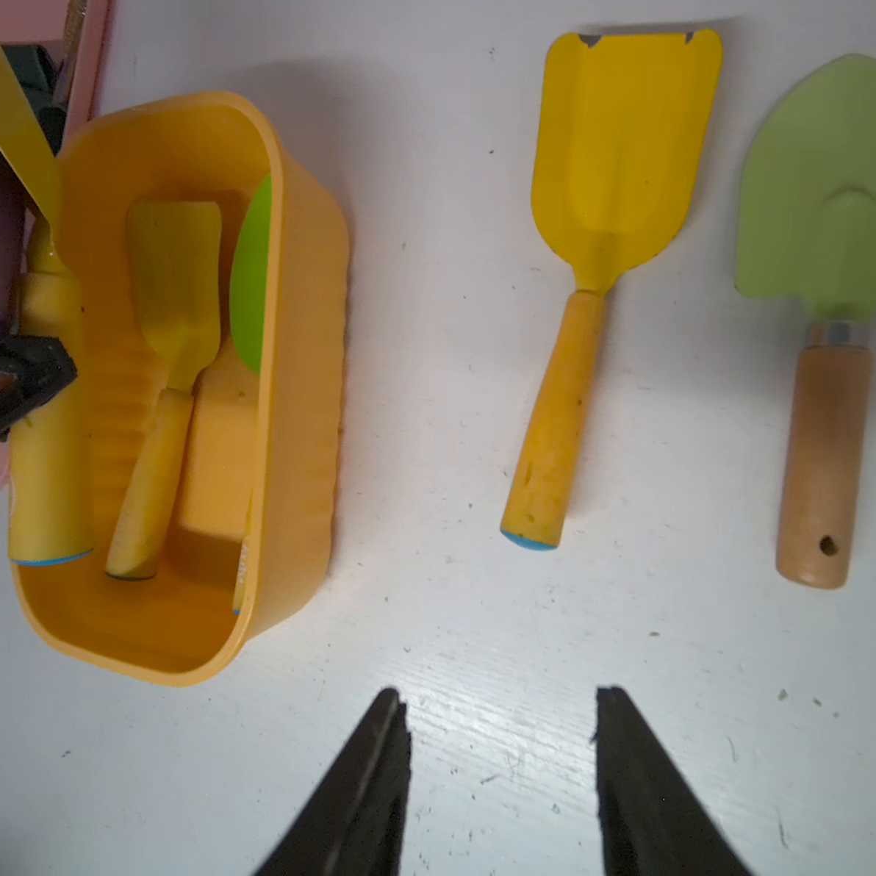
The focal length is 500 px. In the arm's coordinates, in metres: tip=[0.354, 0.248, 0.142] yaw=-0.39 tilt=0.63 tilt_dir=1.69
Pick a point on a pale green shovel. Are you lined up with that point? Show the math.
Pale green shovel: pixel (846, 214)
Where the gripper would land, going straight down: (593, 580)
Error right in the image: about 0.095 m
Error up in the image: about 0.134 m
Image right, in the arm's axes = (cos(yaw), sin(yaw)) = (cos(-0.39), sin(-0.39)) = (0.925, -0.380)
Image up, in the arm's axes = (-sin(yaw), cos(yaw)) = (0.380, 0.925)
Move = error right * image right + error up * image up = 0.095 * (0.925, -0.380) + 0.134 * (0.380, 0.925) = (0.139, 0.088) m
New position = tip + move = (0.354, 0.248) + (0.139, 0.088) = (0.493, 0.336) m
Distance to move = sqrt(0.139^2 + 0.088^2) = 0.165 m
Lined up (within 0.02 m)? 0.165 >= 0.02, so no
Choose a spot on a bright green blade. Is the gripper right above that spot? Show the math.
Bright green blade: pixel (252, 276)
Where the gripper would land, going straight down: (593, 580)
Error right in the image: about -0.174 m
Error up in the image: about 0.138 m
Image right, in the arm's axes = (cos(yaw), sin(yaw)) = (cos(-0.39), sin(-0.39)) = (0.925, -0.380)
Image up, in the arm's axes = (-sin(yaw), cos(yaw)) = (0.380, 0.925)
Move = error right * image right + error up * image up = -0.174 * (0.925, -0.380) + 0.138 * (0.380, 0.925) = (-0.109, 0.194) m
New position = tip + move = (0.354, 0.248) + (-0.109, 0.194) = (0.245, 0.442) m
Distance to move = sqrt((-0.109)^2 + 0.194^2) = 0.223 m
Lined up (within 0.02 m)? 0.223 >= 0.02, so no
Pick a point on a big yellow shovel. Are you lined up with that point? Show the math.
Big yellow shovel: pixel (613, 185)
Where the gripper would land, going straight down: (593, 580)
Error right in the image: about 0.011 m
Error up in the image: about 0.159 m
Image right, in the arm's axes = (cos(yaw), sin(yaw)) = (cos(-0.39), sin(-0.39)) = (0.925, -0.380)
Image up, in the arm's axes = (-sin(yaw), cos(yaw)) = (0.380, 0.925)
Move = error right * image right + error up * image up = 0.011 * (0.925, -0.380) + 0.159 * (0.380, 0.925) = (0.071, 0.143) m
New position = tip + move = (0.354, 0.248) + (0.071, 0.143) = (0.425, 0.391) m
Distance to move = sqrt(0.071^2 + 0.143^2) = 0.160 m
Lined up (within 0.02 m)? 0.160 >= 0.02, so no
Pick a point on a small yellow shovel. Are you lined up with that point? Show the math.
Small yellow shovel: pixel (167, 315)
Where the gripper would land, going straight down: (593, 580)
Error right in the image: about -0.237 m
Error up in the image: about 0.125 m
Image right, in the arm's axes = (cos(yaw), sin(yaw)) = (cos(-0.39), sin(-0.39)) = (0.925, -0.380)
Image up, in the arm's axes = (-sin(yaw), cos(yaw)) = (0.380, 0.925)
Move = error right * image right + error up * image up = -0.237 * (0.925, -0.380) + 0.125 * (0.380, 0.925) = (-0.172, 0.206) m
New position = tip + move = (0.354, 0.248) + (-0.172, 0.206) = (0.182, 0.454) m
Distance to move = sqrt((-0.172)^2 + 0.206^2) = 0.268 m
Lined up (within 0.02 m)? 0.268 >= 0.02, so no
